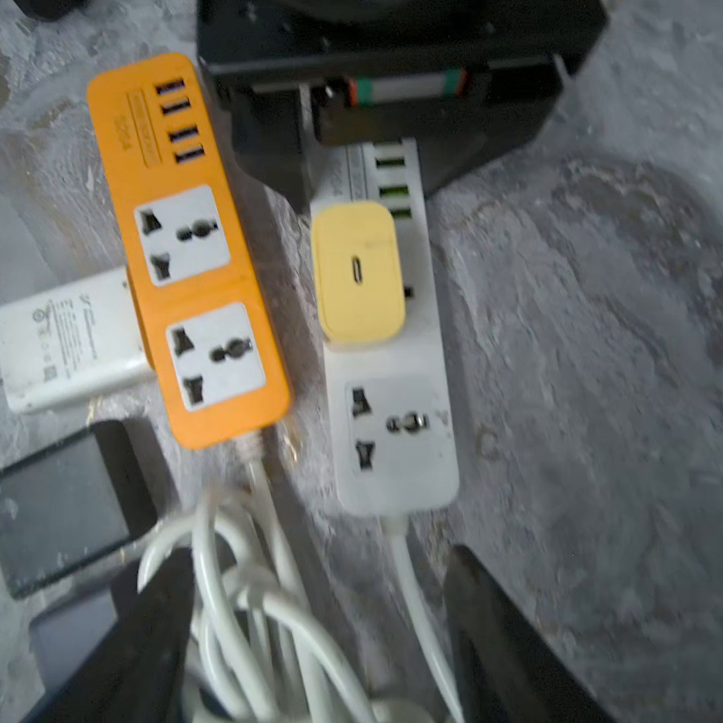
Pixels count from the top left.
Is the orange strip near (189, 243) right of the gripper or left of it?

Left, I think.

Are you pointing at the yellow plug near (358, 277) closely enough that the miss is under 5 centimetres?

yes

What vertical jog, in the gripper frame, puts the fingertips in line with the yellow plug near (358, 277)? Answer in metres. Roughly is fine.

It's 0.04 metres up.

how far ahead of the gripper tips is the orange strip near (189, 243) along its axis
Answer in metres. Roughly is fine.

Looks like 0.12 metres.

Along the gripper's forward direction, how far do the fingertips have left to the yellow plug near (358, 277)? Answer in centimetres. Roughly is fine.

Approx. 7 centimetres.

